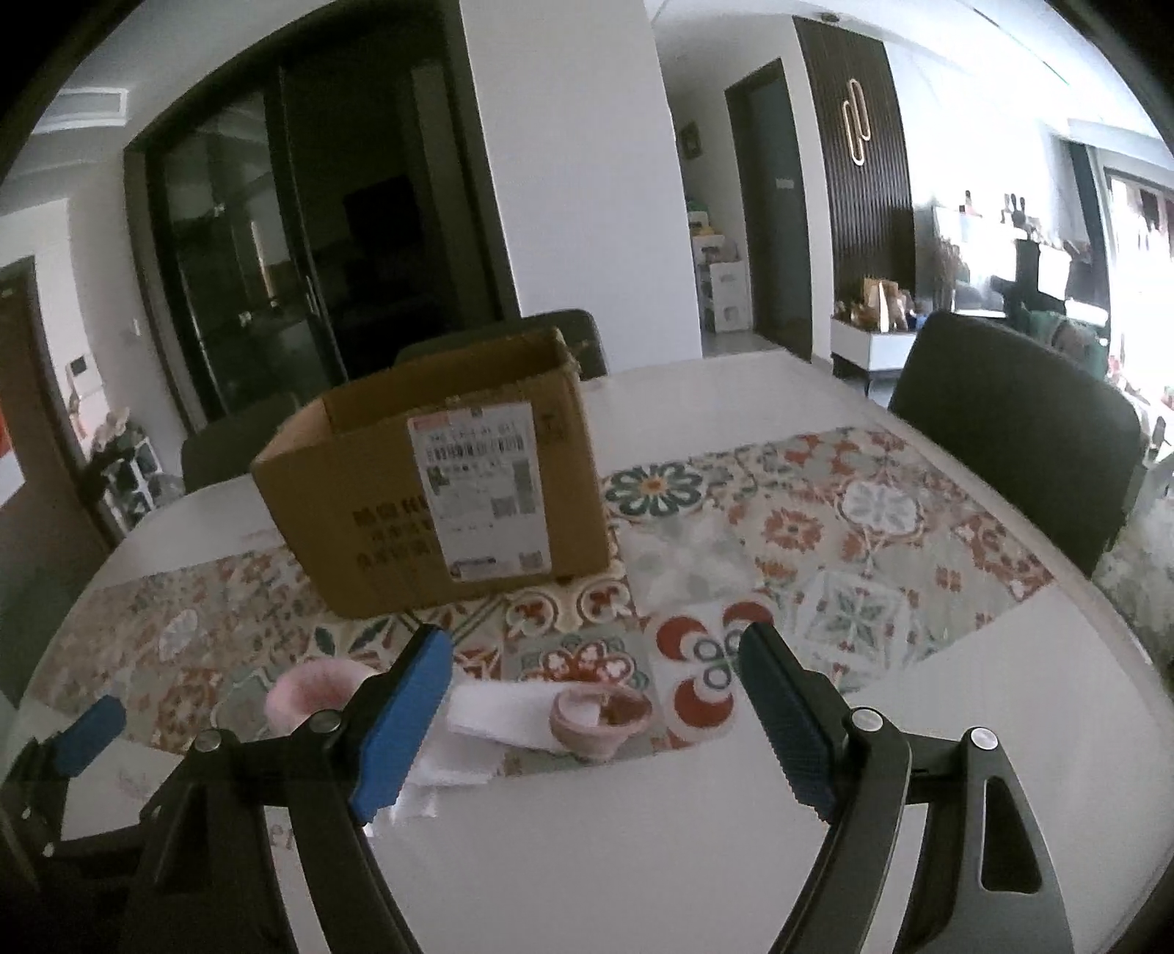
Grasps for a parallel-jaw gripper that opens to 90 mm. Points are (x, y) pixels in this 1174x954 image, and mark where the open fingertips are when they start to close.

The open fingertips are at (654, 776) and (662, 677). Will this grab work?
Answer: No

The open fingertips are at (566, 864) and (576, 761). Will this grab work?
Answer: No

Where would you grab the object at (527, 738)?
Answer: [[548, 775], [564, 674]]

